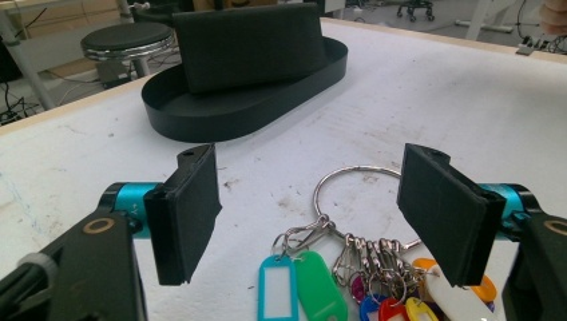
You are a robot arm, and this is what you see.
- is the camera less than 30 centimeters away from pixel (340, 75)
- no
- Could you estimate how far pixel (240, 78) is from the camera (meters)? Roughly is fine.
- 0.37 meters
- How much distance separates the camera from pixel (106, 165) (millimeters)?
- 264 millimeters
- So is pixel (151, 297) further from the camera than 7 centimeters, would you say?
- yes
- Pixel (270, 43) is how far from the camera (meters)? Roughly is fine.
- 0.37 meters
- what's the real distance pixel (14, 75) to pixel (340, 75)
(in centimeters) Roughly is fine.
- 259 centimeters
